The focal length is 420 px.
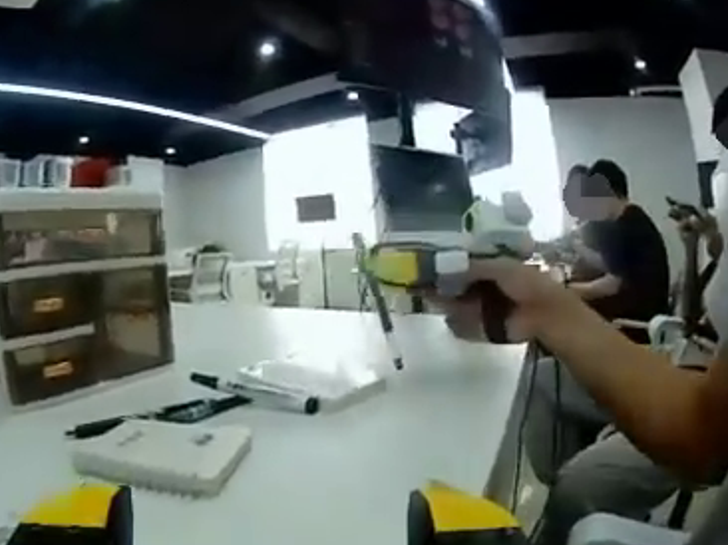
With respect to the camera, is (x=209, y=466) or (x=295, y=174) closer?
(x=209, y=466)

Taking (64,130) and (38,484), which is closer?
(38,484)

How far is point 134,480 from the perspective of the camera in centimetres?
21.7

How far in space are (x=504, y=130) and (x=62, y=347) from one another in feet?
6.010

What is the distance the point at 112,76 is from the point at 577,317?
14.380 ft

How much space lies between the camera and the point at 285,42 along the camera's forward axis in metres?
3.513

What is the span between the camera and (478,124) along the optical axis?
1876 millimetres

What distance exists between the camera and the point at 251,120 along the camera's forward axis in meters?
5.193

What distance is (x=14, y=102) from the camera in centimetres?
309.8

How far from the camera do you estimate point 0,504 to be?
0.150 meters

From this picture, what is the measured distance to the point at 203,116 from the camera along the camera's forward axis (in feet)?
15.516

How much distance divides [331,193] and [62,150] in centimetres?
391.7

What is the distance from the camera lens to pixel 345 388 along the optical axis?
0.385 meters

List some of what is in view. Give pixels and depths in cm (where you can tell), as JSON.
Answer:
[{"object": "white desk", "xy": [283, 444], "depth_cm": 29.6}, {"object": "pen", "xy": [384, 321]}]

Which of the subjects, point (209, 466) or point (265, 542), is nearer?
point (265, 542)

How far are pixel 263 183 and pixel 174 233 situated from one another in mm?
1647

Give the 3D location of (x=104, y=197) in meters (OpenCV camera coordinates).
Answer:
(-0.286, -0.088, 0.399)

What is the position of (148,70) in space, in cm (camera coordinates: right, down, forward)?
(-200.6, -203.7, 337.9)
